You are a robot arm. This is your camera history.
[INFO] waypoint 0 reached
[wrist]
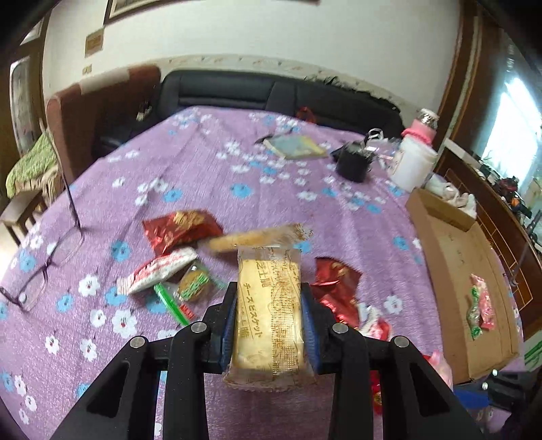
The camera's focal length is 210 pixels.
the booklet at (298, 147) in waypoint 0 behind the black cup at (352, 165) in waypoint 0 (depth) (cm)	6.1
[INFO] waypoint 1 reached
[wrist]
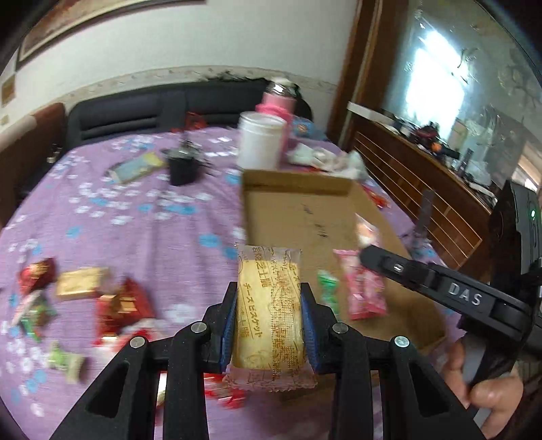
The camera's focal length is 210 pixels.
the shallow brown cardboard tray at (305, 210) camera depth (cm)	31.8
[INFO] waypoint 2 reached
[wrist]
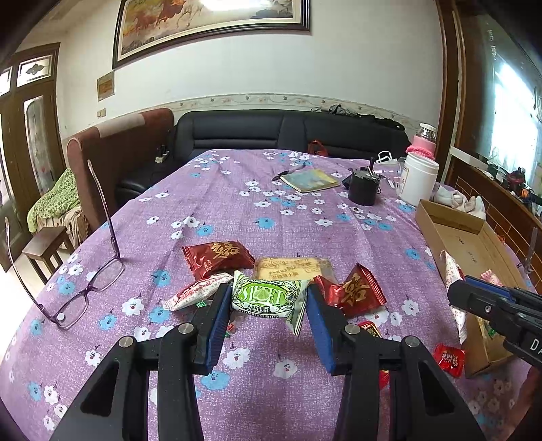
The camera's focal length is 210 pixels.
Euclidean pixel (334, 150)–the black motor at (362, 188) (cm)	109.3
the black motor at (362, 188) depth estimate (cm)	35.1
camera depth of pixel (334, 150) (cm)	129.1
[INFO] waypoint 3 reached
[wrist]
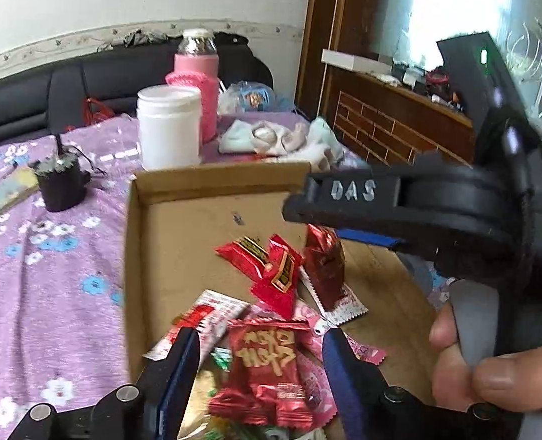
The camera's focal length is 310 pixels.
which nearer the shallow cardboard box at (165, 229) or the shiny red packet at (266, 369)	shiny red packet
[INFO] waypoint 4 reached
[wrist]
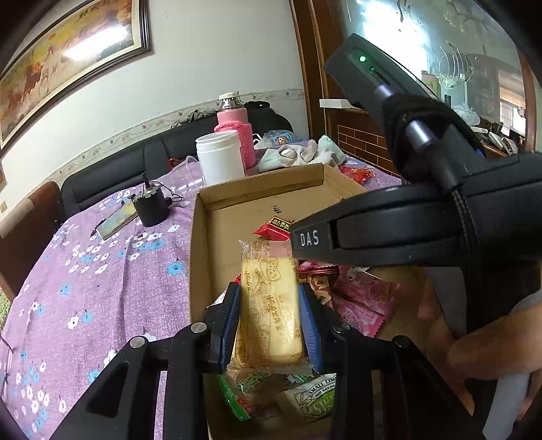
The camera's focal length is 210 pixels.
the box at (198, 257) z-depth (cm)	19.9
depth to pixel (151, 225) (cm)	32.4
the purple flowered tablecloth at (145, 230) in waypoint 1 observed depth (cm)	24.3
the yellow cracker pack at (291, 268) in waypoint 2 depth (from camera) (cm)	21.9
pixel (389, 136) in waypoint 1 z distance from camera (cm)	87.4
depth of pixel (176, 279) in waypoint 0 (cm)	15.0
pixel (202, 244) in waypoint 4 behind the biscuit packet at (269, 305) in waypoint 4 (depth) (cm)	11.8
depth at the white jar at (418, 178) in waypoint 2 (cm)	34.5
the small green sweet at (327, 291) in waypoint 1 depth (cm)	20.2
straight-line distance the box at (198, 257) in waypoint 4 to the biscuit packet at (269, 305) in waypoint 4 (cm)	11.4
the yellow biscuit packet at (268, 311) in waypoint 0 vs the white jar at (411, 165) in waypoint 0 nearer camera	yellow biscuit packet
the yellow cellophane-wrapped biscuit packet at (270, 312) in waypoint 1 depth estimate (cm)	9.7
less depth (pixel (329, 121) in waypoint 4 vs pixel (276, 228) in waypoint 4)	pixel (276, 228) in waypoint 4
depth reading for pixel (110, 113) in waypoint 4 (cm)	104.4
